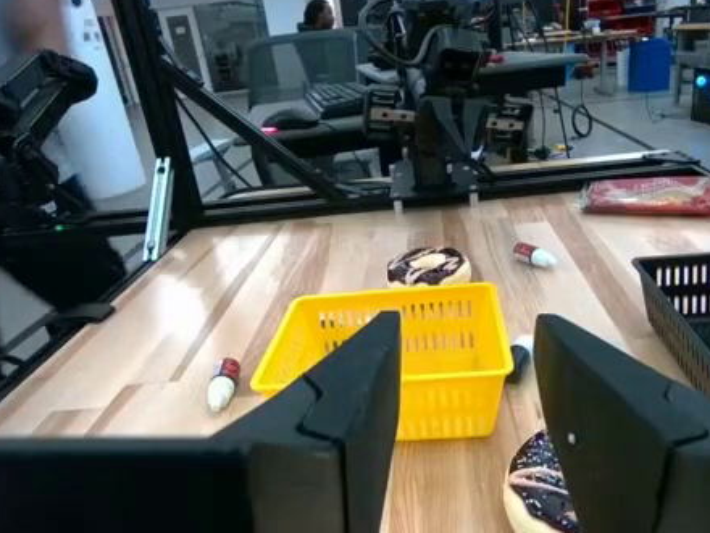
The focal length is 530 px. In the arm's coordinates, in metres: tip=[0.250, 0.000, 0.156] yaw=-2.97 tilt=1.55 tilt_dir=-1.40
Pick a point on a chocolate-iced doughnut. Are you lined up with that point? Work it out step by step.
Chocolate-iced doughnut: at (536, 498)
Spot straight below the gripper: below the picture
Error right in the picture: about 0.031 m
Error up in the picture: about 0.089 m
Picture right, in the arm's axes = (cos(yaw), sin(yaw)) = (cos(-2.97), sin(-2.97)) = (-0.985, -0.171)
Picture up, in the arm's axes = (-sin(yaw), cos(yaw)) = (0.171, -0.985)
Move = error right * picture right + error up * picture up = 0.031 * (-0.985, -0.171) + 0.089 * (0.171, -0.985) = (-0.015, -0.093) m
Goal = tip + move = (0.250, 0.000) + (-0.015, -0.093) = (0.235, -0.093) m
Distance to move = sqrt((-0.015)^2 + (-0.093)^2) = 0.094 m
Lined up (within 0.02 m)? 0.094 >= 0.02, so no
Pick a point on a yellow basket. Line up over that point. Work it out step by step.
Yellow basket: at (460, 388)
Spot straight below the gripper: below the picture
Error right in the picture: about 0.001 m
Error up in the picture: about 0.146 m
Picture right, in the arm's axes = (cos(yaw), sin(yaw)) = (cos(-2.97), sin(-2.97)) = (-0.985, -0.171)
Picture up, in the arm's axes = (-sin(yaw), cos(yaw)) = (0.171, -0.985)
Move = error right * picture right + error up * picture up = 0.001 * (-0.985, -0.171) + 0.146 * (0.171, -0.985) = (0.024, -0.144) m
Goal = tip + move = (0.250, 0.000) + (0.024, -0.144) = (0.274, -0.144) m
Distance to move = sqrt(0.024^2 + (-0.144)^2) = 0.146 m
Already lined up (within 0.02 m)? 0.146 >= 0.02, so no
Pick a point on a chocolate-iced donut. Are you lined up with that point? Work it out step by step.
Chocolate-iced donut: at (425, 267)
Spot straight below the gripper: below the picture
Error right in the picture: about -0.018 m
Error up in the picture: about 0.357 m
Picture right, in the arm's axes = (cos(yaw), sin(yaw)) = (cos(-2.97), sin(-2.97)) = (-0.985, -0.171)
Picture up, in the arm's axes = (-sin(yaw), cos(yaw)) = (0.171, -0.985)
Move = error right * picture right + error up * picture up = -0.018 * (-0.985, -0.171) + 0.357 * (0.171, -0.985) = (0.079, -0.349) m
Goal = tip + move = (0.250, 0.000) + (0.079, -0.349) = (0.329, -0.349) m
Distance to move = sqrt(0.079^2 + (-0.349)^2) = 0.358 m
Lined up (within 0.02 m)? 0.358 >= 0.02, so no
